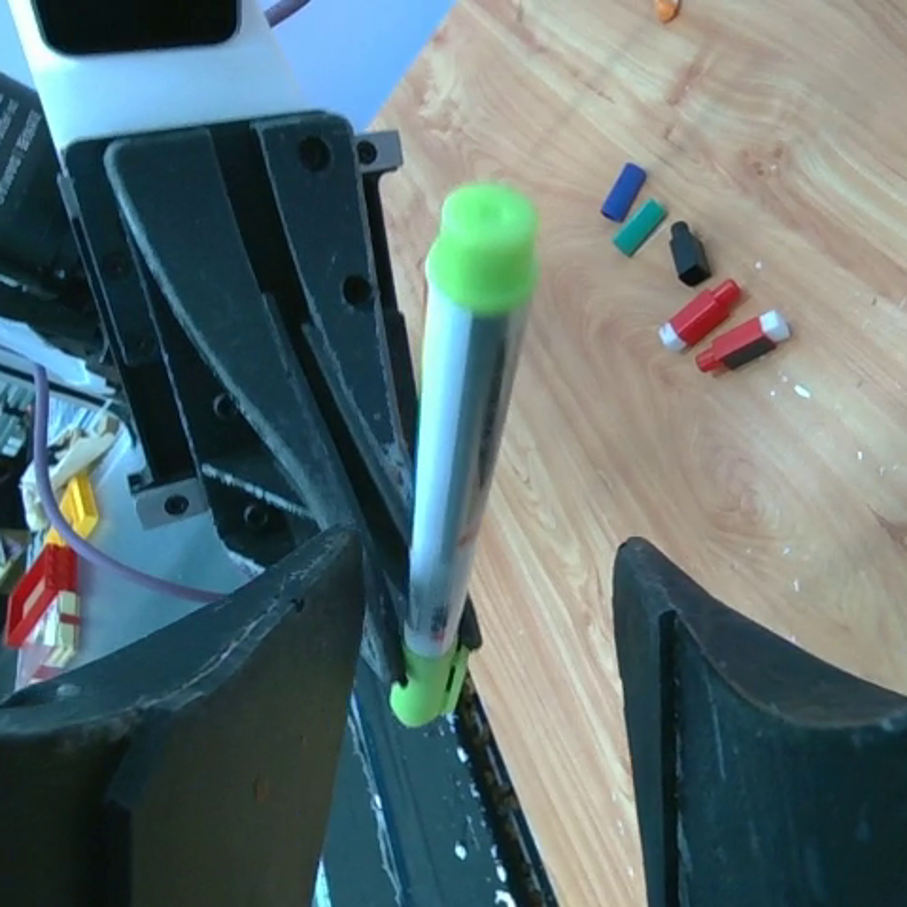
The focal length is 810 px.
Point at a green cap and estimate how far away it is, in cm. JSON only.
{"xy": [479, 259], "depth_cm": 7.4}
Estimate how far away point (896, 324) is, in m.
0.31
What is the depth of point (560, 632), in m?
0.38
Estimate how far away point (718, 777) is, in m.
0.07
